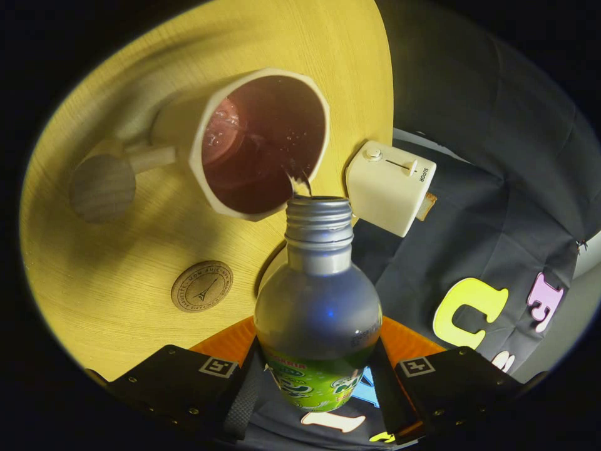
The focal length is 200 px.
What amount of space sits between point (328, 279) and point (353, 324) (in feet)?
0.09

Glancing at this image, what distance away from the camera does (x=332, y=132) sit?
12.80 inches

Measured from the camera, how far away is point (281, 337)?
81mm

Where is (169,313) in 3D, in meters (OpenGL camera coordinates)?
(-0.186, -0.134, -0.216)

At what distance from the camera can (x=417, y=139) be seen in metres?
0.88

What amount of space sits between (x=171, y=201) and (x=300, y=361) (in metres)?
0.19

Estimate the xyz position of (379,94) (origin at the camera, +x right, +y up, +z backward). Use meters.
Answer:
(0.180, 0.371, -0.375)

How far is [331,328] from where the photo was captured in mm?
76

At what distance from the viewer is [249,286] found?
350 millimetres

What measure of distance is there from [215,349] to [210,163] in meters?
0.17

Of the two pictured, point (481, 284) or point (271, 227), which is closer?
point (271, 227)

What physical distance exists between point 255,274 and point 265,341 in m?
0.27

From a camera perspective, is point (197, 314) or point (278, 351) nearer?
point (278, 351)

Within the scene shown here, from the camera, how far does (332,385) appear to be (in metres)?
0.08

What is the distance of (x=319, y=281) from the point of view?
0.278ft

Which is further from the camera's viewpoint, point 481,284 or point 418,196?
point 481,284

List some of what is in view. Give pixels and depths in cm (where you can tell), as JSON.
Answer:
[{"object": "coaster", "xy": [202, 286], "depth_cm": 25.0}, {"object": "cup", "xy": [259, 140]}, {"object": "table", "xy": [122, 275]}]

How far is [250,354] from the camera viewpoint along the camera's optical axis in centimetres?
8.5
